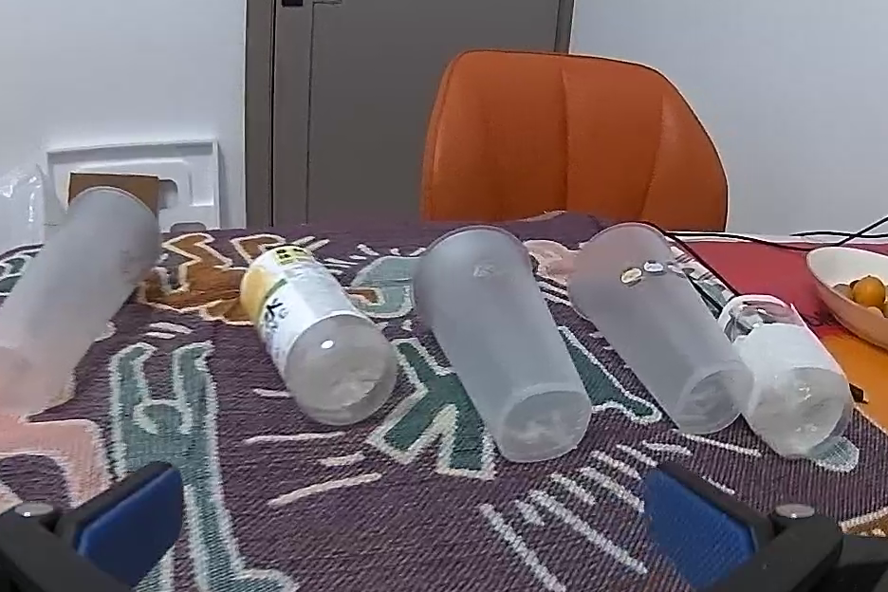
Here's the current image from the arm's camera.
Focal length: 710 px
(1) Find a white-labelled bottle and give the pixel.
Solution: (x=788, y=379)
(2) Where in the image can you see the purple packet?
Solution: purple packet not visible
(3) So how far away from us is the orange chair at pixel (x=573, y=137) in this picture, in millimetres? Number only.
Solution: 947
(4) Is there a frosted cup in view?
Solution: yes
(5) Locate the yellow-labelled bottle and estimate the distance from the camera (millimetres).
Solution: (x=317, y=333), 366 mm
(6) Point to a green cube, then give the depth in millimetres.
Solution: not in view
